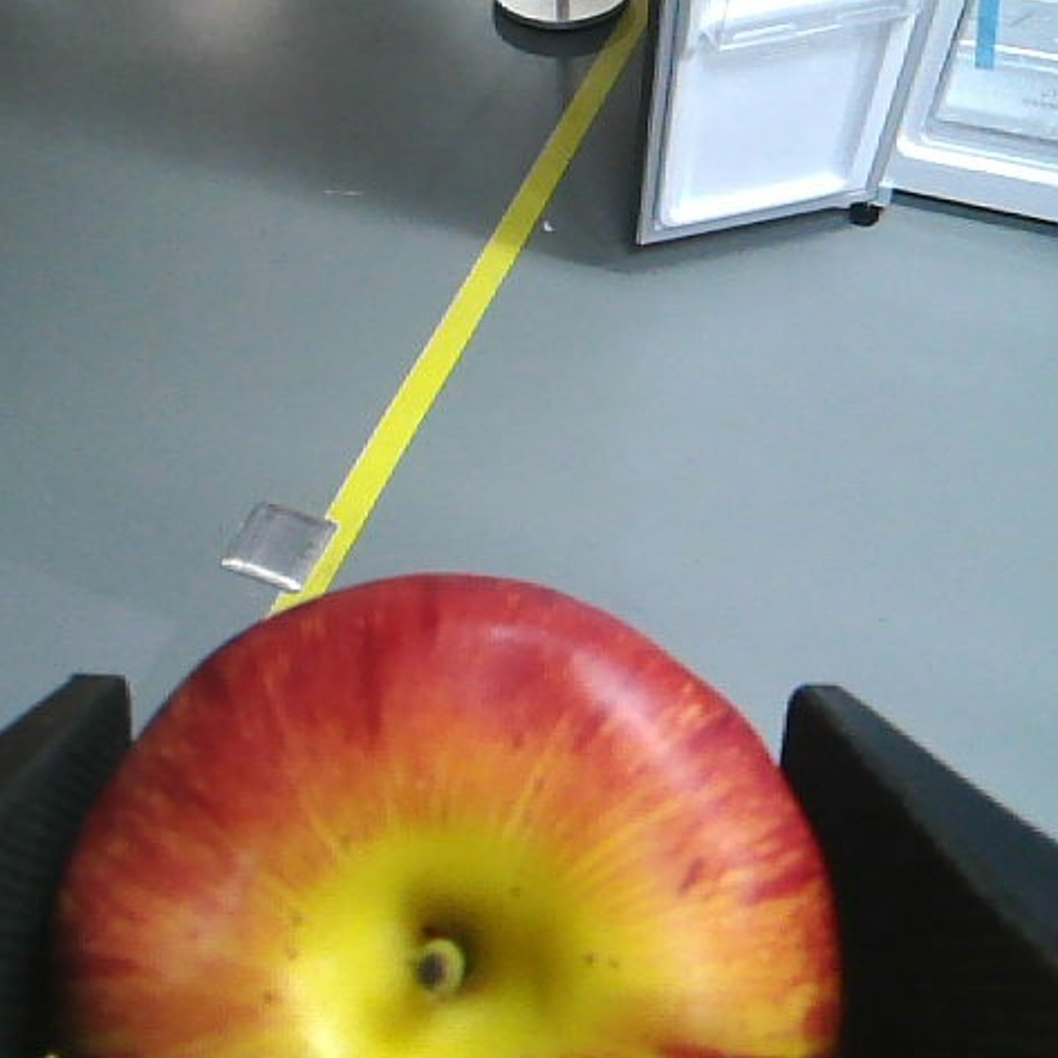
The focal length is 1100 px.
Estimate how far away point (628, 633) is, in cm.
10.8
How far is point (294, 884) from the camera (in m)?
0.093
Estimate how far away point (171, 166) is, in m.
1.929
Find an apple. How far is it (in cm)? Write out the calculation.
Pixel: (438, 817)
Opposite edges: (90, 815), (801, 815)
Apparent span = 801 - 90 = 711 px
Real span: about 6.5 cm
Depth = focal length * real span / apparent span = 1100 * 6.5 / 711 = 10.1 cm
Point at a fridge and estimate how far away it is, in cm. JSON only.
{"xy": [1027, 99], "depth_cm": 159.2}
